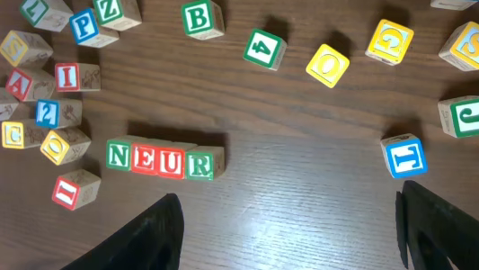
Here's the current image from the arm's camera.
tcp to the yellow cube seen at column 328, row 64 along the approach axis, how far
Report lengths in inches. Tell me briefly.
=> About 7.1 inches, forward only.
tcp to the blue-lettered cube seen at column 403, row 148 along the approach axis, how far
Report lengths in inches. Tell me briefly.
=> About 5.6 inches, forward only.
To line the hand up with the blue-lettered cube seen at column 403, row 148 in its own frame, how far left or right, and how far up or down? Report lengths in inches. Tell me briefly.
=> You'd move 4.1 inches right and 2.6 inches down.
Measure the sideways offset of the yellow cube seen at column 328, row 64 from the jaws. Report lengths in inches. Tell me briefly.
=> My estimate is 1.5 inches right.
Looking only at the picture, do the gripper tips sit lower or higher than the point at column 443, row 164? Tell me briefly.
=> The gripper tips are lower in the picture.
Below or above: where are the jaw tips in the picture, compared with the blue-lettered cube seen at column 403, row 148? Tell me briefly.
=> The jaw tips appear below the blue-lettered cube seen at column 403, row 148 in the picture.
